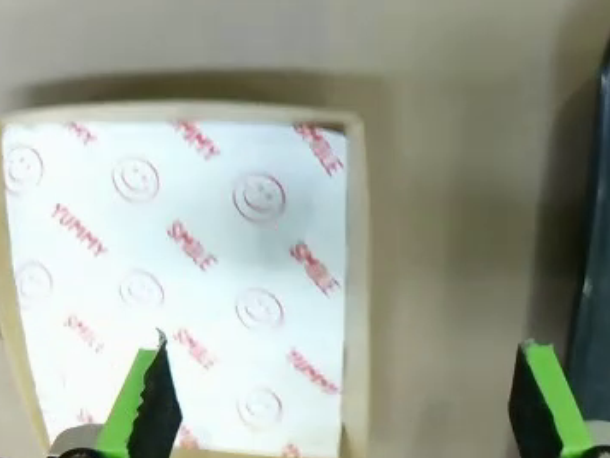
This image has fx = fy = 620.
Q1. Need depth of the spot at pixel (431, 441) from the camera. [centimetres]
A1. approx. 23.7 cm

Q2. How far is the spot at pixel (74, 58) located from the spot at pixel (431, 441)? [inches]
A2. approx. 7.8 in

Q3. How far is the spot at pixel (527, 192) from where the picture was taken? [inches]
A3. approx. 7.7 in

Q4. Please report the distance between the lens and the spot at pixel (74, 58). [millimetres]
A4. approx. 197 mm

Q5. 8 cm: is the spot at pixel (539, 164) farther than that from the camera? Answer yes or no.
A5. yes

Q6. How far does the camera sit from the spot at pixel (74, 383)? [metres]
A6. approx. 0.242 m

